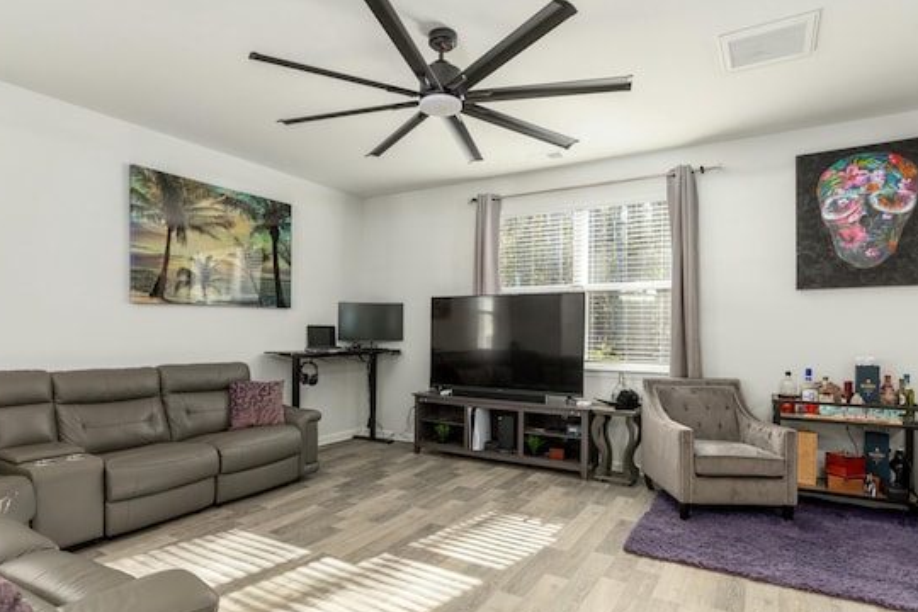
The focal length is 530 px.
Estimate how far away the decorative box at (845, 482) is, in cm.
363.4
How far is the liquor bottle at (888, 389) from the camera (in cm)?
358.1
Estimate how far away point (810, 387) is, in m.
3.74
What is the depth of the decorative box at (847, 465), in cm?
365.4
